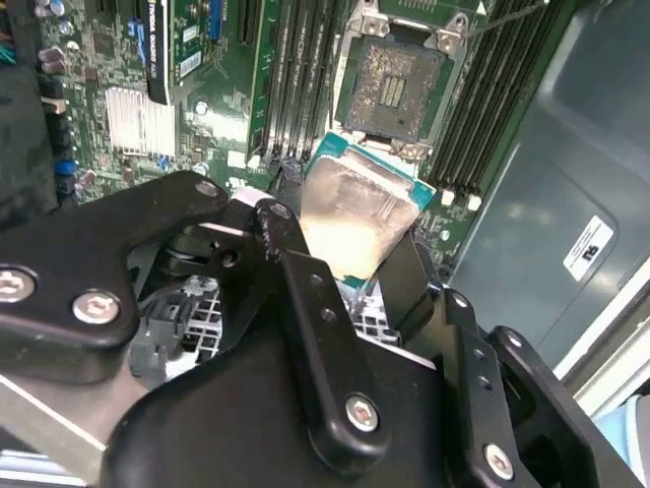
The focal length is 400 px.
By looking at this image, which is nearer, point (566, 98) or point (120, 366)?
point (120, 366)

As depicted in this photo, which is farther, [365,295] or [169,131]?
[365,295]

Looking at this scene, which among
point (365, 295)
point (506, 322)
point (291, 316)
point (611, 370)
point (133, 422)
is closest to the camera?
point (133, 422)

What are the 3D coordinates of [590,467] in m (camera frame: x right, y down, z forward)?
(0.054, 0.046, 0.081)

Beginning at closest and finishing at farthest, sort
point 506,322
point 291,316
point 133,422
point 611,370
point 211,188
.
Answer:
point 133,422 < point 291,316 < point 211,188 < point 611,370 < point 506,322

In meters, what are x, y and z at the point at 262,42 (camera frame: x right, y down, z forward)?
(-0.033, -0.109, 0.219)

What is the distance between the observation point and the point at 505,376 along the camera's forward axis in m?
0.11

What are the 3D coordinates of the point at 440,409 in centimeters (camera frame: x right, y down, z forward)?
(2.4, 3.4, 8.1)

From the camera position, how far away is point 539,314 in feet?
0.72

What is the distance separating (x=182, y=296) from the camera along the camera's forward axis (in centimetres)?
30.4

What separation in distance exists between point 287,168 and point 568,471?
0.11 m

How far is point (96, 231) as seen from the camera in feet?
0.24

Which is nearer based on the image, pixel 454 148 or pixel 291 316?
pixel 291 316

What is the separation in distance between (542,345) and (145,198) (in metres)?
0.21

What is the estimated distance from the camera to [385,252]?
152 mm

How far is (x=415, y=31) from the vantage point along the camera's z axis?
238 mm

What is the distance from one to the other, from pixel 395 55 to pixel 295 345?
0.731 feet

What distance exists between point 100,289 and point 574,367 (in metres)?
0.20

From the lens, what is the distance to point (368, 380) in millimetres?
69

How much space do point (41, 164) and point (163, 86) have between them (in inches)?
4.72

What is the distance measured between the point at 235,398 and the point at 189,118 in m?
0.25

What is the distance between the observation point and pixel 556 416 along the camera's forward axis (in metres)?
0.09

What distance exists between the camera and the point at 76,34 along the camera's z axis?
0.24 meters
